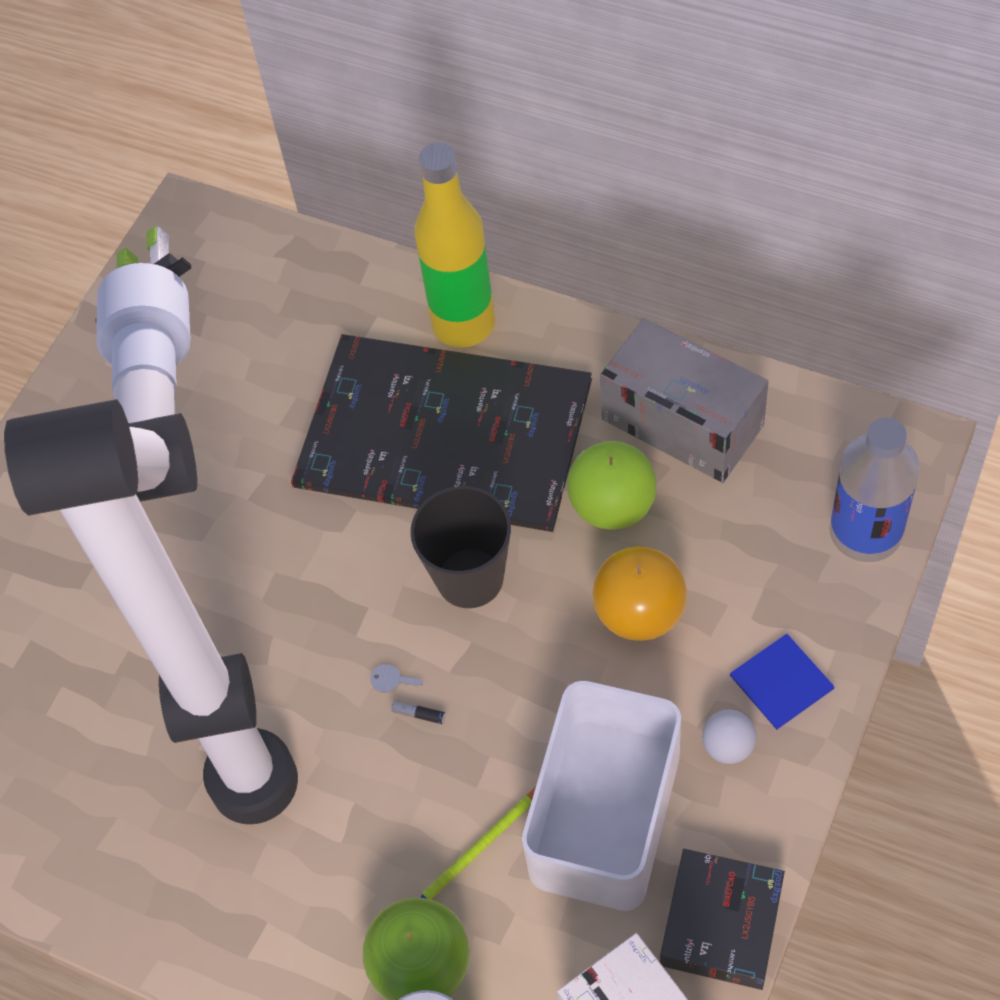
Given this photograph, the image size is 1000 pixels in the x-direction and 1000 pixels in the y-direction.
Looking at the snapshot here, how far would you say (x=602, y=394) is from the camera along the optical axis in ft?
5.036

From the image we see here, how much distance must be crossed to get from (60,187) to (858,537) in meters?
1.930

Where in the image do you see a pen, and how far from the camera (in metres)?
(479,846), 1.372 metres

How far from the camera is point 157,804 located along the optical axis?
141.9 centimetres

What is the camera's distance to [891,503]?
1.396m

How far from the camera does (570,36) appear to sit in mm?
1645

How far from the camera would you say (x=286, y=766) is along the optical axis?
1.390 meters

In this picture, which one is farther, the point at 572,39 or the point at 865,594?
the point at 572,39

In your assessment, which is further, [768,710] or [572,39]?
[572,39]

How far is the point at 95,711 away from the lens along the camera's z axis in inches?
57.70

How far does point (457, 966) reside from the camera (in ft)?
4.200

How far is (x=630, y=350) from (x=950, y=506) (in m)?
0.682

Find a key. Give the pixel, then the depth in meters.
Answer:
[390,679], 1.456 meters

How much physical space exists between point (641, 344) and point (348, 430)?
276 mm

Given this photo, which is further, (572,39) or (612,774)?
(572,39)

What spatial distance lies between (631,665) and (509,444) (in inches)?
9.35

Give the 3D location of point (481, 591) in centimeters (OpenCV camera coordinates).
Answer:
(-1.5, 7.6, 145.4)

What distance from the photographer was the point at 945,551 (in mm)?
2131

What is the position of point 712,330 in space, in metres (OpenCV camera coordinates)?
(0.237, -0.189, 1.947)
